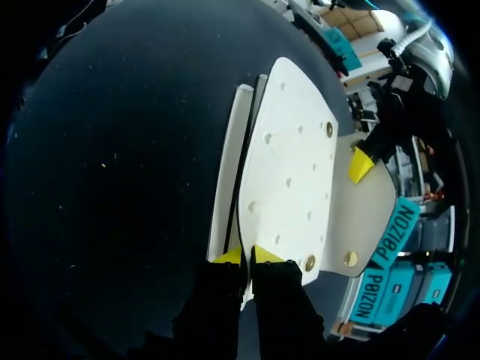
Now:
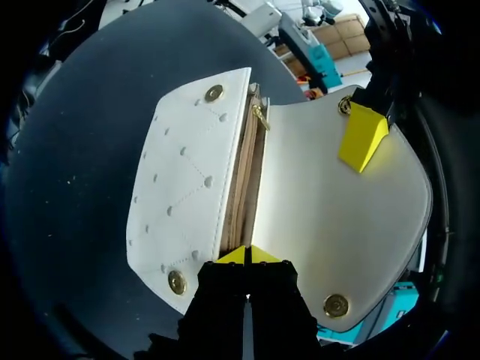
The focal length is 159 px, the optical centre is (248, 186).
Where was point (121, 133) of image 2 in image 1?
[198, 89]
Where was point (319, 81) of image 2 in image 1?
[339, 63]
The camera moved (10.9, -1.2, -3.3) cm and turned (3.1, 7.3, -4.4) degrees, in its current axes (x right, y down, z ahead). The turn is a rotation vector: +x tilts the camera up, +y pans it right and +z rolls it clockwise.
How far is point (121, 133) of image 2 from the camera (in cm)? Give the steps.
In image 1: (198, 89)
Lens distortion: too large to triangulate
Depth by eye ≈ 14.4 cm
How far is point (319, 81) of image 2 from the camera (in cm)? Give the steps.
In image 1: (339, 63)
Lens distortion: too large to triangulate
Depth by eye ≈ 100.8 cm
